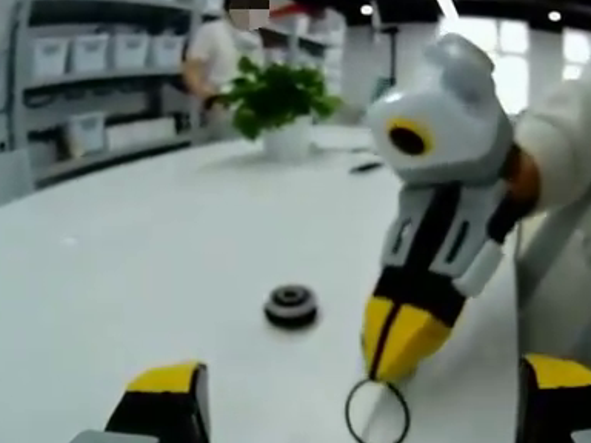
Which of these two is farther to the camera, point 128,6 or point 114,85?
point 114,85

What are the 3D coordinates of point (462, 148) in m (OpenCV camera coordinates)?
(0.087, -0.039, 0.153)

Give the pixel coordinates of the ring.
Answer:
(379, 414)

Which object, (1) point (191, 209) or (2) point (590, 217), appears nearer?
(2) point (590, 217)

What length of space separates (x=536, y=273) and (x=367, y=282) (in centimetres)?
19.0

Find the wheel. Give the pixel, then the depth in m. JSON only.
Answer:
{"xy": [291, 305], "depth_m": 0.252}

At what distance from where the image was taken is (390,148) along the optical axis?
0.603ft

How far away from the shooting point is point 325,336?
241 millimetres

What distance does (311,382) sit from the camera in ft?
0.649

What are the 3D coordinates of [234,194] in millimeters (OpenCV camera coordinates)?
(-118, -51, 623)

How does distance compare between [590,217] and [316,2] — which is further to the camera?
[316,2]

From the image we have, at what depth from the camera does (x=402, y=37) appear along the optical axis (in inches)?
181.08

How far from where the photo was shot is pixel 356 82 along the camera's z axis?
16.400ft

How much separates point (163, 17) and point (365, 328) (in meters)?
2.892

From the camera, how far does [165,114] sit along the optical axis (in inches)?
111.14

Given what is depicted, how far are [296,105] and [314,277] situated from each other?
0.643 meters

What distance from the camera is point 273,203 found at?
0.557 m

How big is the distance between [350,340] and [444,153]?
0.152 meters

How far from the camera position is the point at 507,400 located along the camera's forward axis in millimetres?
152
